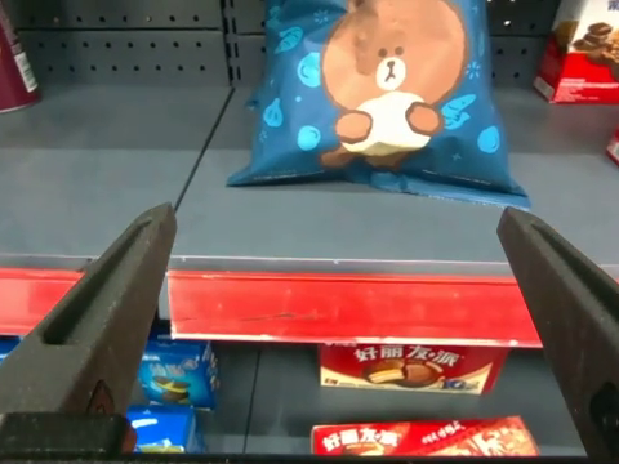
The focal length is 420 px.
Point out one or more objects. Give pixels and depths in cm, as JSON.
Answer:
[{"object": "blue chips bag", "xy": [377, 90], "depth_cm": 25.2}]

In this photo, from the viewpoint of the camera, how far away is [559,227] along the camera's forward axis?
26.7 centimetres

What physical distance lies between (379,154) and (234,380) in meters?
0.47

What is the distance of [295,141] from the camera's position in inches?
10.49

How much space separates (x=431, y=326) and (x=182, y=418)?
1.103 ft

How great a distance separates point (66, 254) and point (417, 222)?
0.724 feet

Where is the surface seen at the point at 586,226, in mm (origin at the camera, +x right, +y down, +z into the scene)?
(177, -4, 266)

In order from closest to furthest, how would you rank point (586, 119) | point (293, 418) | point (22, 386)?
point (22, 386) → point (586, 119) → point (293, 418)

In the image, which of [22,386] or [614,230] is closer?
[22,386]

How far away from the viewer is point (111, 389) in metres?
0.08

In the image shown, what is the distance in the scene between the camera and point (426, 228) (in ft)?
0.89

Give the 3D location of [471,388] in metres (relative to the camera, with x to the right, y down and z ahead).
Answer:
(0.235, 0.228, 0.605)

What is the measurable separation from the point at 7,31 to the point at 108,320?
433 mm

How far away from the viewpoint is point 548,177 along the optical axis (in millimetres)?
315

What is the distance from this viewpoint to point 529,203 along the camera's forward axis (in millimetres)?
289

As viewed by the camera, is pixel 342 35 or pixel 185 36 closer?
pixel 342 35

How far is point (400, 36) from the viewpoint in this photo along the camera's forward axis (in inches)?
9.54

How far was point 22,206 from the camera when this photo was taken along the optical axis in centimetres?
29.1
